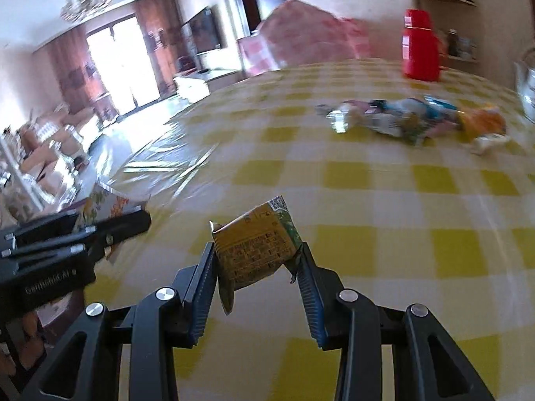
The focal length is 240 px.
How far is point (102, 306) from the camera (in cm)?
6.5
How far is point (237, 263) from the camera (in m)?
0.104
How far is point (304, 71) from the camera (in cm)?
80.7
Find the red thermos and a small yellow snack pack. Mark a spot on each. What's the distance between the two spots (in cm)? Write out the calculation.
Red thermos: at (420, 45), depth ≈ 50.9 cm
Small yellow snack pack: at (255, 247), depth ≈ 10.8 cm
Offset across the image ≈ 68.4 cm
Depth offset = 50.9 - 10.8 = 40.1 cm
Total distance = √(offset across the image² + depth offset²) = √(68.4² + 40.1²) = 79.3 cm
